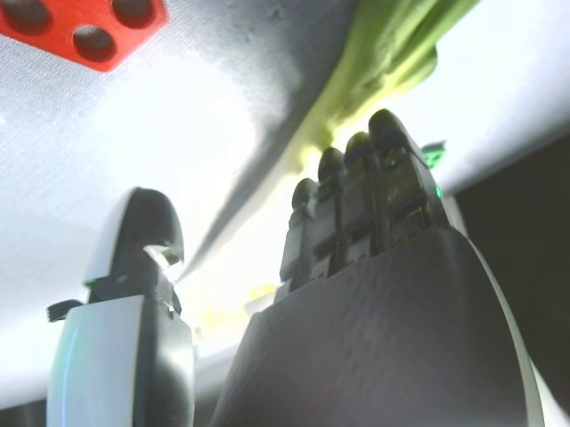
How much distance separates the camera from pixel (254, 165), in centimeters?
20.3 centimeters
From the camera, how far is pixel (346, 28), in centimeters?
13.8 centimeters
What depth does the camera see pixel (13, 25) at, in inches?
3.3 inches
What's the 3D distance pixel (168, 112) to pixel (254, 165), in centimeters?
7.2 centimeters
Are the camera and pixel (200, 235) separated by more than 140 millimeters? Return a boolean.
true
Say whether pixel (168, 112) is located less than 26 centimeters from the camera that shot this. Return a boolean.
true
